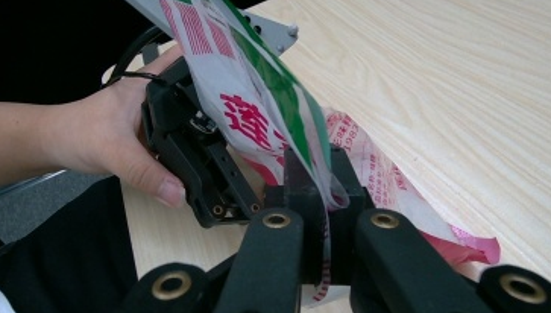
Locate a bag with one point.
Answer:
(251, 94)

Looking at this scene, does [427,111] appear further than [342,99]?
No

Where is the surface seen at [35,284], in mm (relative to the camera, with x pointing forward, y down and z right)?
(282, 107, -200)

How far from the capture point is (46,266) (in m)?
0.294

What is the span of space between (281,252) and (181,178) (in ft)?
0.479

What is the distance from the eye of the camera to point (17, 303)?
27.2 centimetres

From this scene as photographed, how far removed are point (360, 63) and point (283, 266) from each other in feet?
1.009

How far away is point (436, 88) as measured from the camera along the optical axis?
11.37 inches

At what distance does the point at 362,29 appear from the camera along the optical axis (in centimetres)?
36.6

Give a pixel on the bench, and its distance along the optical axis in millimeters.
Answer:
[494, 79], 282 millimeters

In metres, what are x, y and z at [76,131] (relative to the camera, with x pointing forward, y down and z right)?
(0.218, -0.017, -0.130)

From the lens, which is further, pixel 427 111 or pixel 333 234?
pixel 427 111

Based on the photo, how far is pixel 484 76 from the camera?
0.287 metres

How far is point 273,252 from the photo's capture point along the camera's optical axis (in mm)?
63

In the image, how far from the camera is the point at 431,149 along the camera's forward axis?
0.823ft

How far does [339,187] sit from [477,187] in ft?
0.626

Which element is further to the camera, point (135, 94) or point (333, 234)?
point (135, 94)

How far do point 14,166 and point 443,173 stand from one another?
315mm

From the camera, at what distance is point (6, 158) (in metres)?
0.243
